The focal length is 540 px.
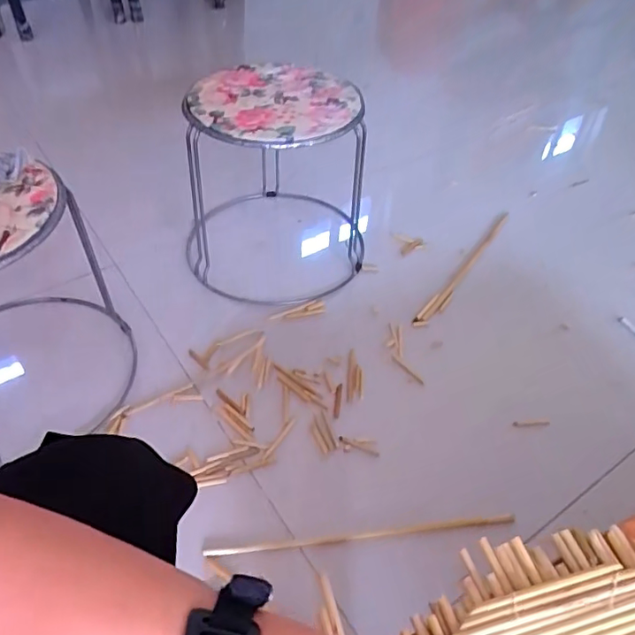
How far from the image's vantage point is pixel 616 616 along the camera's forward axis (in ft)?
1.353

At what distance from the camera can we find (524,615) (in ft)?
1.351

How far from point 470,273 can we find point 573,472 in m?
0.433

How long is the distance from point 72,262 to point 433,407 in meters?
0.692

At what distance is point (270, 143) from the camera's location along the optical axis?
0.808 m

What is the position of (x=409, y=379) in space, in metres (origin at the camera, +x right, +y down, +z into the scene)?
(0.153, 0.103, 0.902)

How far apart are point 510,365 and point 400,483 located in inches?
11.73

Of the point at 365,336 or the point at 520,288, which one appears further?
the point at 520,288

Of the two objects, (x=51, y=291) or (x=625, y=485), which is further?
(x=51, y=291)

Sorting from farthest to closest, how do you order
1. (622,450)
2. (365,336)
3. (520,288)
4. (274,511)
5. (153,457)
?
(520,288), (365,336), (622,450), (274,511), (153,457)

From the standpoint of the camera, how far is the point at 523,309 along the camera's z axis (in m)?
1.017

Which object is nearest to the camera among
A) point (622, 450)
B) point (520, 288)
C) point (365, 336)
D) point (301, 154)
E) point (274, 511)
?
point (274, 511)

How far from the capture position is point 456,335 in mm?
969

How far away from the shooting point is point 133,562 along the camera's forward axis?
0.912 ft

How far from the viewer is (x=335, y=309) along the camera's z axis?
0.995m

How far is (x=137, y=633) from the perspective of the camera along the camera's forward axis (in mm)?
250

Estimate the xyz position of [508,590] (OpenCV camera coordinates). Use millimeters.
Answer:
(151, 216, 430)

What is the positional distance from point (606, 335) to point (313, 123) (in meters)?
0.640

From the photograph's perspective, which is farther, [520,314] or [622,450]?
[520,314]

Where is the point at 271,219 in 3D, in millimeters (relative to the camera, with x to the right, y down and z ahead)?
(-113, -242, 1351)

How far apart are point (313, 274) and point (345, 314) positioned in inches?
24.75

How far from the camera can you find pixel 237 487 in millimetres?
742

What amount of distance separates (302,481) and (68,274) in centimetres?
59.0
